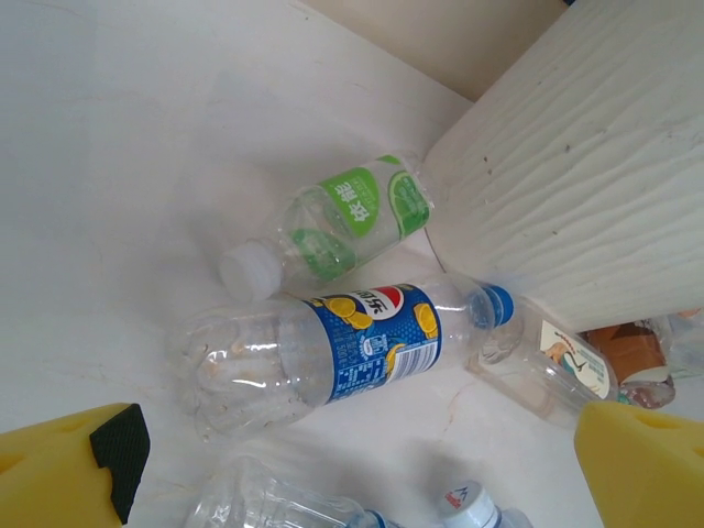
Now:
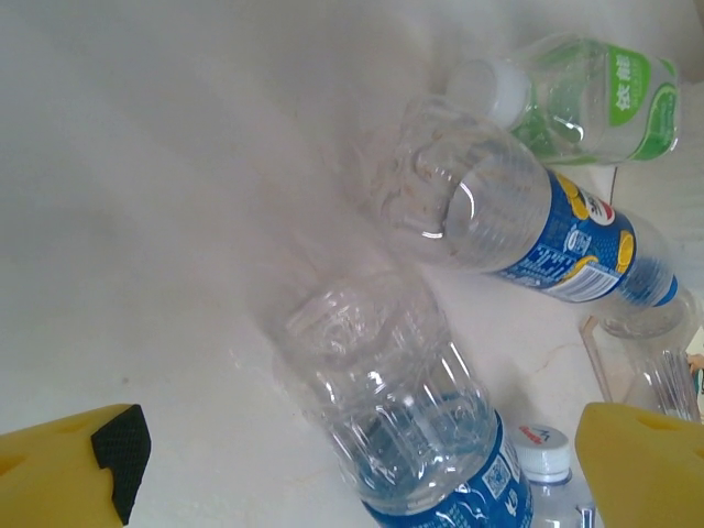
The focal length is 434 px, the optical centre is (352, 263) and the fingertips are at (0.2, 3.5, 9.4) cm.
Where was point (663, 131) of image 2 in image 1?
[414, 206]
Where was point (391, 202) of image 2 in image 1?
[200, 410]
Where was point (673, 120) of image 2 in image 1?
[419, 192]
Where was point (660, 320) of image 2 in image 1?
[515, 331]
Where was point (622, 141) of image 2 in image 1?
[380, 237]
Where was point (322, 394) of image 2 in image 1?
out of view
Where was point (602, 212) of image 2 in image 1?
[387, 306]
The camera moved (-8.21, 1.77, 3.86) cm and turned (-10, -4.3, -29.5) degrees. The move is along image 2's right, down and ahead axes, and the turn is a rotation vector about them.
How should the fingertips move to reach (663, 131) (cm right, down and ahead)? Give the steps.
In image 1: (414, 206)
Lens distortion: small
Corrected for the turn = (414, 206) rotated by (10, 4.3, 29.5) degrees = (490, 177)
Disparity in x = 490 − 663 = -173 px
Pixels from centre = 490 − 352 = 138 px
Depth = (focal length × move right − pixels from centre × move ahead) / disparity = (434 × (-8.21) − 138 × 3.86) / (-173) = (-3563.14 − 532.68) / (-173) = -4095.82 / (-173) = 23.7 cm
Right of the camera ≈ 17.3 cm
Down from the camera ≈ -7.3 cm
Offset = (right, down, depth) − fingertips = (17.3, -7.3, 23.7) − (0.2, 3.5, 9.4) = (17.1, -10.8, 14.3) cm
Between the fingers? no
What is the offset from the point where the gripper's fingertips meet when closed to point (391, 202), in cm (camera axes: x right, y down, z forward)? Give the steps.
In image 1: (200, 410)
Lens distortion: small
Corrected for the turn = (200, 410) rotated by (10, 4.3, 29.5) degrees = (207, 250)
Disparity in x = 207 − 391 = -184 px
Pixels from centre = 207 − 352 = -145 px
Depth = (focal length × move right − pixels from centre × move ahead) / disparity = (434 × (-8.21) − (-145) × 3.86) / (-184) = (-3563.14 − (-559.7)) / (-184) = -3003.44 / (-184) = 16.3 cm
Right of the camera = (x − centre x) × depth / focal length = (391 − 352) × 16.3 / 434 = 1.5 cm
Down from the camera = (y − centre y) × depth / focal length = (202 − 263) × 16.3 / 434 = -2.3 cm
Offset = (right, down, depth) − fingertips = (1.5, -2.3, 16.3) − (0.2, 3.5, 9.4) = (1.3, -5.8, 6.9) cm
Between the fingers? no
